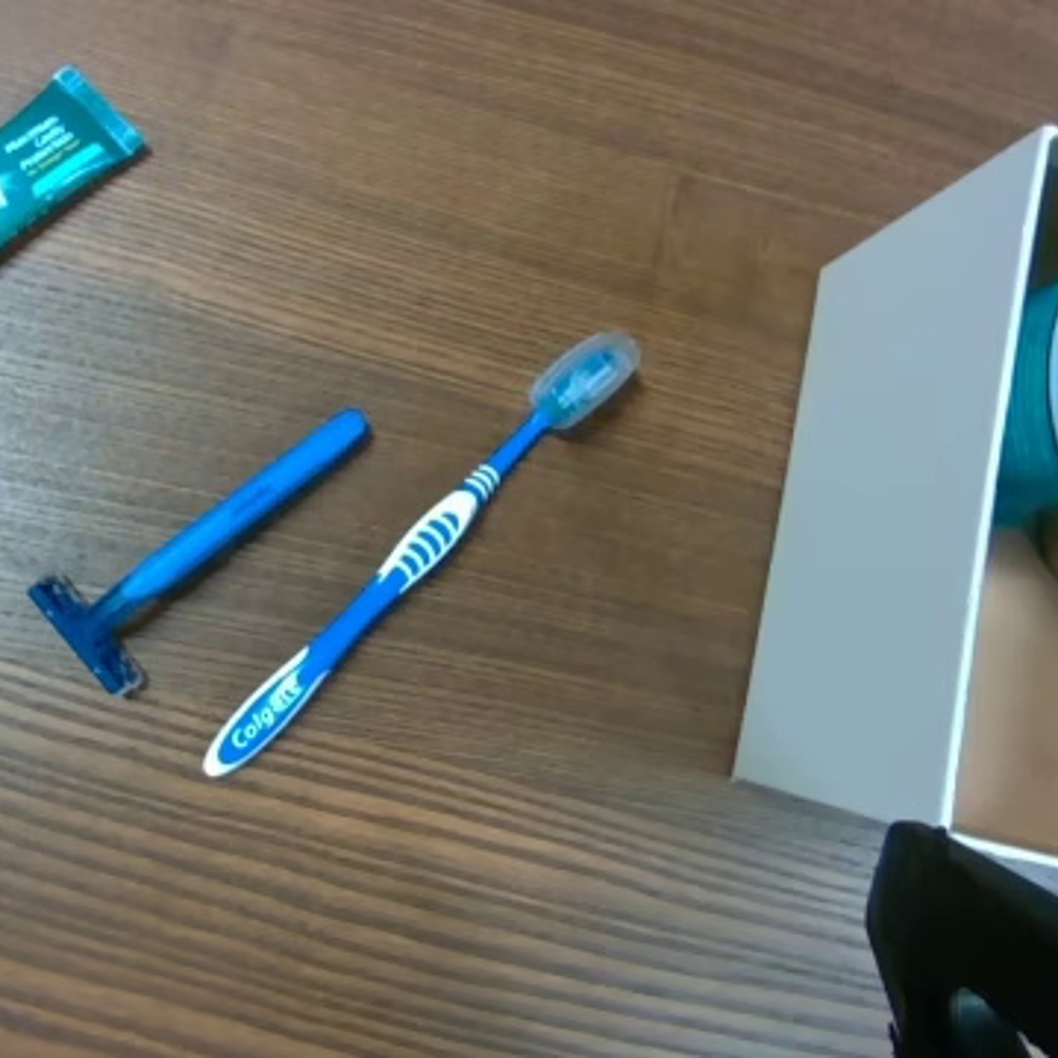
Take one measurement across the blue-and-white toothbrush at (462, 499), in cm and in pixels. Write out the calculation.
True size ≈ 18.6 cm
Opposite edges: (203, 762), (625, 336)
Size in the image = √((625 - 203)² + (762 - 336)²) = 600 px
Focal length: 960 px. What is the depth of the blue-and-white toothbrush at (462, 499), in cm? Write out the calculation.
Depth = focal length × true size / size in the image = 960 × 18.6 / 600 = 29.8 cm
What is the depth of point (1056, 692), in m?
0.337
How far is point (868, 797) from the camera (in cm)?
24.4
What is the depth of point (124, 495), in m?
0.295
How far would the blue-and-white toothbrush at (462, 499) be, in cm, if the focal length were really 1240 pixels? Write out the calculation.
Depth = focal length × true size / size in the image = 1240 × 18.6 / 600 = 38.4 cm
